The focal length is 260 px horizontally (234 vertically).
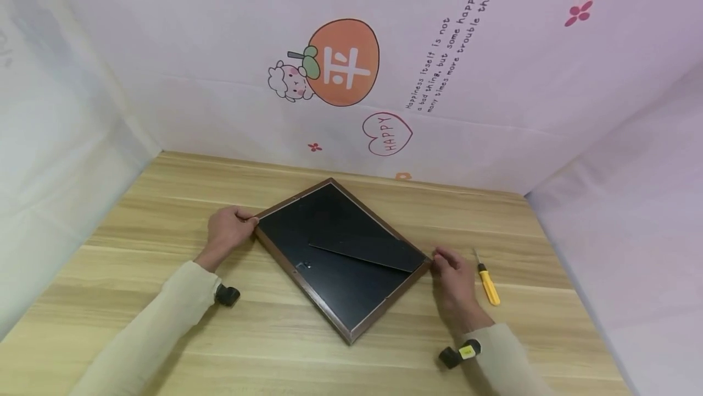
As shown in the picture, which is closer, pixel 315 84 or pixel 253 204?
pixel 315 84

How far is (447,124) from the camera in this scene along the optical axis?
0.536m

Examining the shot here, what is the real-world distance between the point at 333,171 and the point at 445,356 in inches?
19.34

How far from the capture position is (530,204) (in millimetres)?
748

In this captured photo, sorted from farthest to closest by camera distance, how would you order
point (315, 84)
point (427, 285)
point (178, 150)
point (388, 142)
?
point (178, 150), point (388, 142), point (427, 285), point (315, 84)

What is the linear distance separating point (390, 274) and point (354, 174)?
30.4 centimetres

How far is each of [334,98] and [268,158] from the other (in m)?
0.268

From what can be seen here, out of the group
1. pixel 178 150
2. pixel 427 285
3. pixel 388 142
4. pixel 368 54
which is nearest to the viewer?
pixel 368 54

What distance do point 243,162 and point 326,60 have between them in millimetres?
378

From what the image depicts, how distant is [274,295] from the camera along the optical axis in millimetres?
467

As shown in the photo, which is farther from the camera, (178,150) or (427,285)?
(178,150)

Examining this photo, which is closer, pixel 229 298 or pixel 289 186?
pixel 229 298

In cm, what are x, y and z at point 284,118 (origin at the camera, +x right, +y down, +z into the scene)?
(-13.1, -18.8, 56.3)

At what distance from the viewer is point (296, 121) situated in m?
0.567

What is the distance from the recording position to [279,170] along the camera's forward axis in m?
0.673

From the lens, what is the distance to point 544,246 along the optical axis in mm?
632

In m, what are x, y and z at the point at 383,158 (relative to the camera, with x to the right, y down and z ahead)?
(0.096, -0.108, 0.647)

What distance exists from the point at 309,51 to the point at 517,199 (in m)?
0.682

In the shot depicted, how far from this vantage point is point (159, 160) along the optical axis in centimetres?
65.5

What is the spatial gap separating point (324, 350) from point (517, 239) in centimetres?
51.8

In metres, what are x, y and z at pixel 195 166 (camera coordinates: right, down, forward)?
(-0.375, -0.087, 0.655)

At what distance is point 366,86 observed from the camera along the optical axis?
1.562 feet

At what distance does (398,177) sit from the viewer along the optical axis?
0.715m
